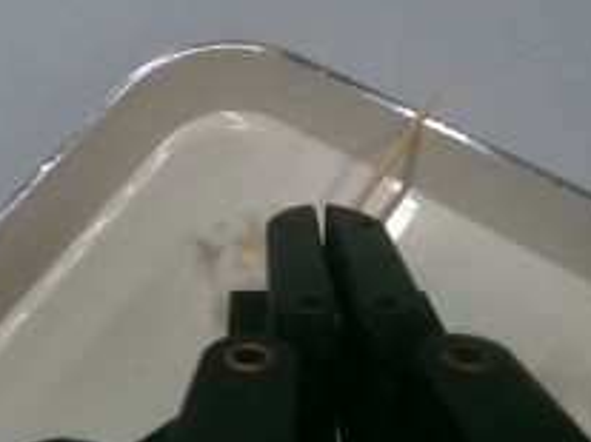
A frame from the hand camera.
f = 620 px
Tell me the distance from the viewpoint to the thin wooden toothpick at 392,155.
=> 14.5 cm
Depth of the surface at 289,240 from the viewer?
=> 9.4 cm
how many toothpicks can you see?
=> I can see one toothpick.
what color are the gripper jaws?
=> The gripper jaws are black.
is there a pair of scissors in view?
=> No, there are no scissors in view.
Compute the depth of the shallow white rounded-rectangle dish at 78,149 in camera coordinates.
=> 13.8 cm
